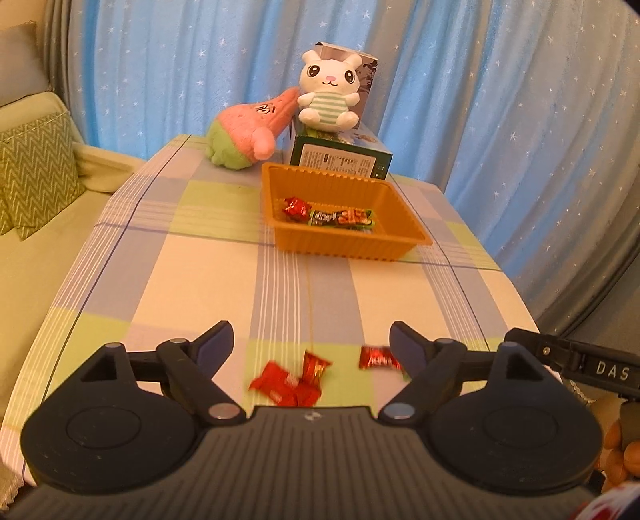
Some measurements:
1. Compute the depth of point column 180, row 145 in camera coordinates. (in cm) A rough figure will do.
Roughly 68 cm.
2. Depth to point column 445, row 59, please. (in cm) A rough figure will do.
About 68 cm.
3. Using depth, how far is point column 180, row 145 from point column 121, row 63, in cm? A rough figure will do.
Looks like 64 cm.
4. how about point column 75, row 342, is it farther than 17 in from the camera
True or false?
false
